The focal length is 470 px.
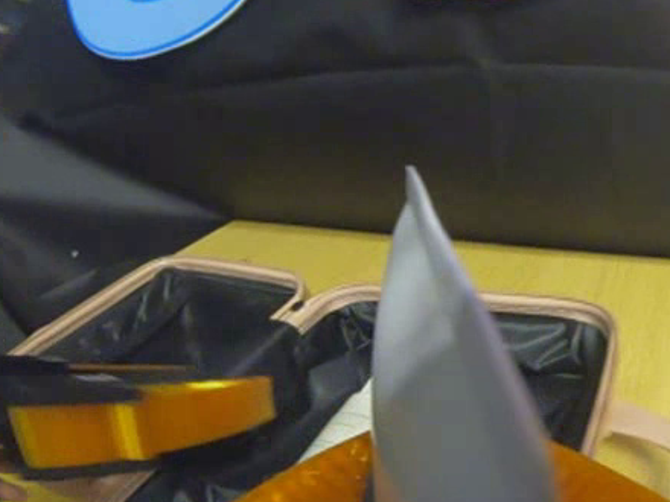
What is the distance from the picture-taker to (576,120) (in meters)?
0.298

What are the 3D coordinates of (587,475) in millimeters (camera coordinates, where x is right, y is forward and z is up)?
(62, 92, -66)

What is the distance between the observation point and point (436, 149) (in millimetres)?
385

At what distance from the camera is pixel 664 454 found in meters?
0.185

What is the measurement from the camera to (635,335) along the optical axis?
280 mm

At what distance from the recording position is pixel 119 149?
1.798 ft

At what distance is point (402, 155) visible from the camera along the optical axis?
1.338 ft

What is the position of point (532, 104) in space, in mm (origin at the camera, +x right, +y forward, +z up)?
(141, 308, 129)

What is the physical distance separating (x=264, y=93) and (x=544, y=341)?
0.355 m

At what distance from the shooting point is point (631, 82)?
0.252 meters

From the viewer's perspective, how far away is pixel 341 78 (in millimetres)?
374

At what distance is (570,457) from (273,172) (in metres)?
0.456

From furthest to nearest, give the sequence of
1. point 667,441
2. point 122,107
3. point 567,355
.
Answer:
point 122,107, point 567,355, point 667,441

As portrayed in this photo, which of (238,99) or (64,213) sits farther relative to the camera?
(64,213)

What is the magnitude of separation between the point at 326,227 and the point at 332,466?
1.439 ft

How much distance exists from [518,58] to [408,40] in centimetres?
8.6

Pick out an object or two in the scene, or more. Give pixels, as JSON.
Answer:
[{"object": "grey squeeze tube", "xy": [442, 409]}, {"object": "suitcase", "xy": [183, 273]}]
